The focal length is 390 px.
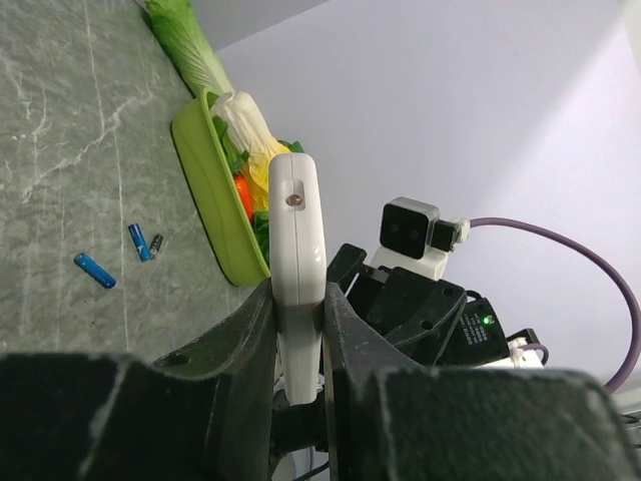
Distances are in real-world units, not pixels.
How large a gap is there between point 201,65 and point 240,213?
0.337m

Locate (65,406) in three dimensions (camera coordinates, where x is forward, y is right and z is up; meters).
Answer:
(0.032, -0.021, -0.014)

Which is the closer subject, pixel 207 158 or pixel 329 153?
pixel 207 158

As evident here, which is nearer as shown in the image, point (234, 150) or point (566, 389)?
point (566, 389)

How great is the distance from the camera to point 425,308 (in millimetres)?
269

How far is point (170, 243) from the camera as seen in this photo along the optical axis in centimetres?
51.9

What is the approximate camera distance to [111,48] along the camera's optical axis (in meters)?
0.541

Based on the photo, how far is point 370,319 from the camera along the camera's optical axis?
0.292 meters

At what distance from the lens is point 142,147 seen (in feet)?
1.744

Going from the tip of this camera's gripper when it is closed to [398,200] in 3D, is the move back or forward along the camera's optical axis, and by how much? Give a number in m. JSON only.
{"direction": "forward", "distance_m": 0.182}

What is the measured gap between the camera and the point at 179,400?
0.033 metres

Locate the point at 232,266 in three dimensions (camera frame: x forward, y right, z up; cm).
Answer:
(62.5, -13.7, -3.7)

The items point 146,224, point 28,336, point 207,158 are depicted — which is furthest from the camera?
point 207,158

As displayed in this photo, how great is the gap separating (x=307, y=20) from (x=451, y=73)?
33.8 cm

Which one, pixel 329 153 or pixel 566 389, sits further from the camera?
pixel 329 153

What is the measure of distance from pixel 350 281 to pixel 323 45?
0.731 meters

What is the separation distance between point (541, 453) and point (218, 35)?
0.982 m

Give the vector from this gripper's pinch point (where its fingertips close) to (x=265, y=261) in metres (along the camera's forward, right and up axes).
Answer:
(0.475, -0.079, -0.011)

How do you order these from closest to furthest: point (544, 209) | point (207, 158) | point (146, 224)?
point (146, 224) → point (207, 158) → point (544, 209)

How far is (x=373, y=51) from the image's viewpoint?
849mm

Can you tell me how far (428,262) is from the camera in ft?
1.043

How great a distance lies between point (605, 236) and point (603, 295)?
12.3cm

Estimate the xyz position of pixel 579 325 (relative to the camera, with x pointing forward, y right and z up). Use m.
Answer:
(0.826, 0.554, -0.175)

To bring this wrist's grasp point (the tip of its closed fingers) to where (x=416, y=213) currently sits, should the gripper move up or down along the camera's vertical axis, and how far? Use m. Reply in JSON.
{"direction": "up", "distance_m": 0.041}

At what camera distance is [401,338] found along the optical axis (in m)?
0.244

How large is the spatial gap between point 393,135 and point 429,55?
0.186 meters

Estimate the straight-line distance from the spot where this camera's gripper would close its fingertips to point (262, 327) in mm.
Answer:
51
